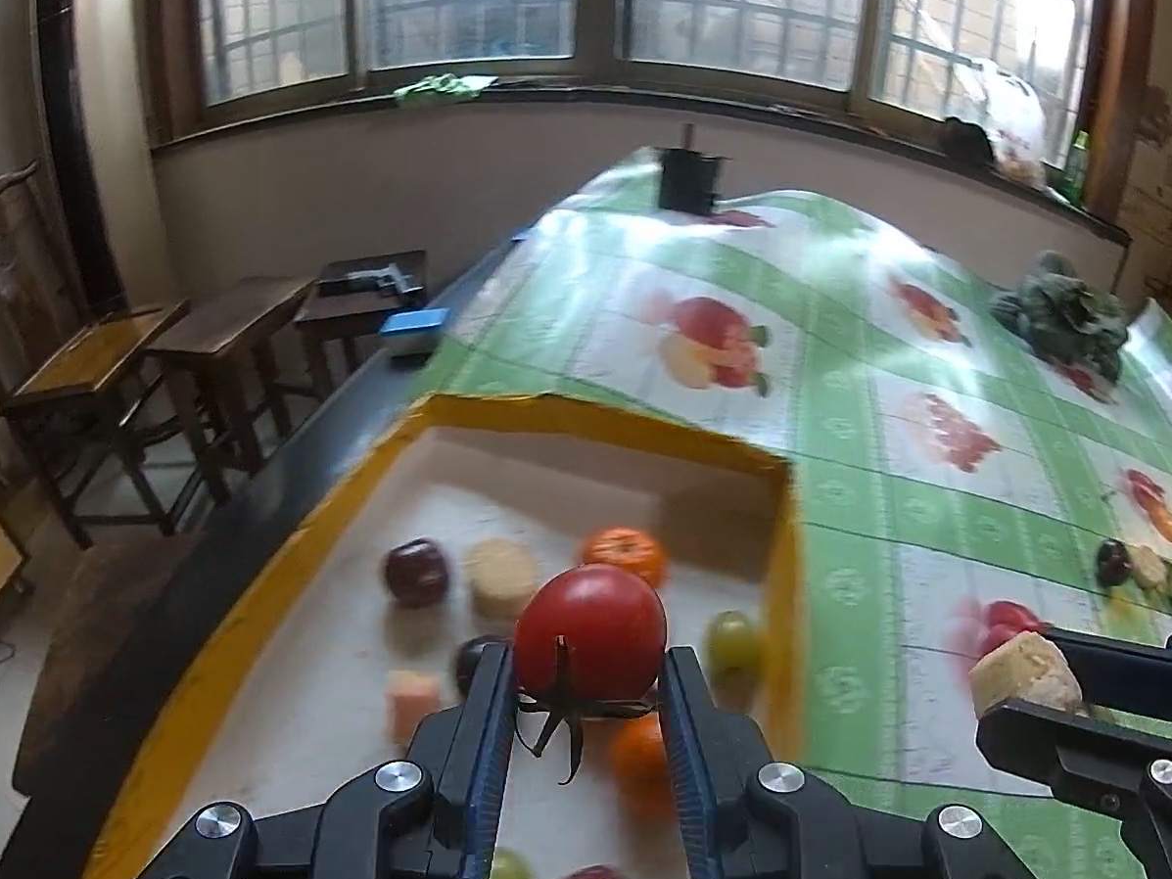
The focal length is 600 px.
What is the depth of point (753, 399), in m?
0.37
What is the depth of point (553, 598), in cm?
11.5
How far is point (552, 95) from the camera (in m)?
1.11
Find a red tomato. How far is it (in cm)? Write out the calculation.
Pixel: (611, 619)
Edge pixels: (515, 632), (666, 632)
Span in pixels = 666 - 515 = 151 px
Physical span: about 2.9 cm
Distance from the camera = focal length * physical span / span in pixels = 600 * 2.9 / 151 = 11.5 cm
